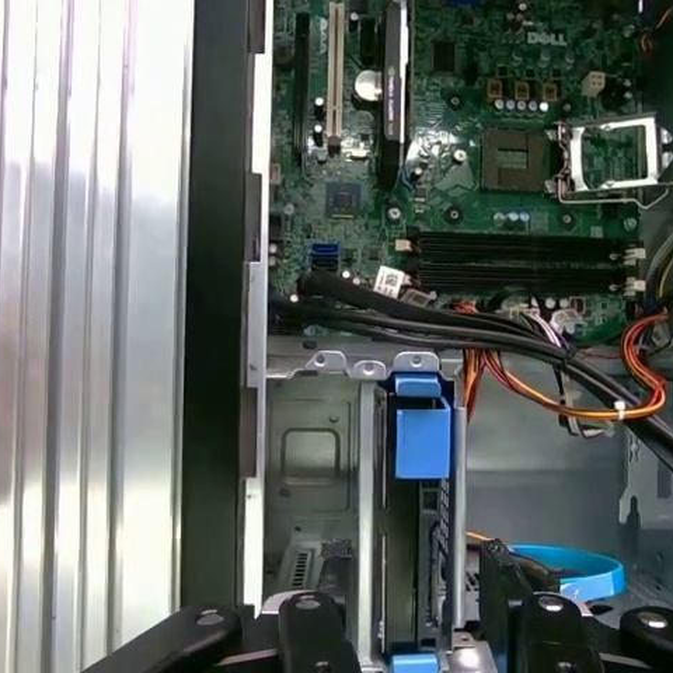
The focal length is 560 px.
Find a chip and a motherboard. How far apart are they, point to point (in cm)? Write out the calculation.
Chip: pixel (344, 195), depth ≈ 35.0 cm
Motherboard: pixel (421, 111), depth ≈ 35.7 cm
Gap in the image plane ≈ 7.5 cm
Depth gap = 35.7 − 35.0 = 0.7 cm
Total distance = √(gap in the image plane² + depth gap²) = √(7.5² + 0.7²) = 7.5 cm
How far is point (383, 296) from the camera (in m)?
0.281
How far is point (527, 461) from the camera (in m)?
0.373
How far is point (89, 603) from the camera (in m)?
0.348
